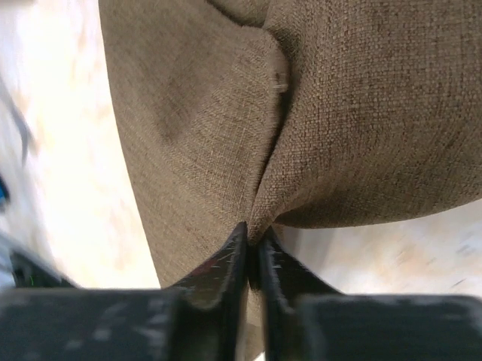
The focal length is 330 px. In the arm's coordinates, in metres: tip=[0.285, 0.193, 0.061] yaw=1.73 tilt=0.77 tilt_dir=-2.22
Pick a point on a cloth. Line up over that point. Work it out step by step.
Cloth: pixel (317, 113)
Where the gripper would land: (301, 196)
Offset right in the picture ≈ 0.024 m
Offset up in the picture ≈ 0.052 m
Picture right, in the arm's axes = (cos(yaw), sin(yaw)) = (cos(1.73), sin(1.73)) = (-0.159, 0.987)
Picture up, in the arm's axes = (-sin(yaw), cos(yaw)) = (-0.987, -0.159)
Move = offset right * picture right + offset up * picture up = 0.024 * (-0.159, 0.987) + 0.052 * (-0.987, -0.159) = (-0.055, 0.015) m
Goal = tip + move = (0.285, 0.193) + (-0.055, 0.015) = (0.230, 0.208) m
Length of the move = sqrt((-0.055)^2 + 0.015^2) = 0.057 m
Lined up before moving (within 0.02 m)? 0.057 >= 0.02, so no
